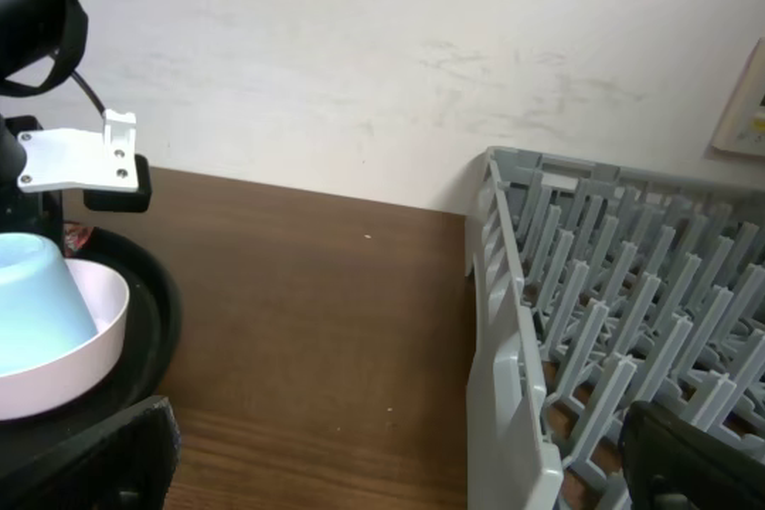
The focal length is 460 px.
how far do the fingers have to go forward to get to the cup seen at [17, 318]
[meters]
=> roughly 0.147 m
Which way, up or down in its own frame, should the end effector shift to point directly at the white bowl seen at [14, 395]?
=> down
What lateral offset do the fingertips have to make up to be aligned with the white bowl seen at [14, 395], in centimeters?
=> 21.9 cm to the left
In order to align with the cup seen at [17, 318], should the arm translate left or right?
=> left
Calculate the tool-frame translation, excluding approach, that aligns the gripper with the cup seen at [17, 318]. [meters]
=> 0.215 m to the left; 0.070 m down
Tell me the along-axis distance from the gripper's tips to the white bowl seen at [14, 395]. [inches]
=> roughly 5.2 in
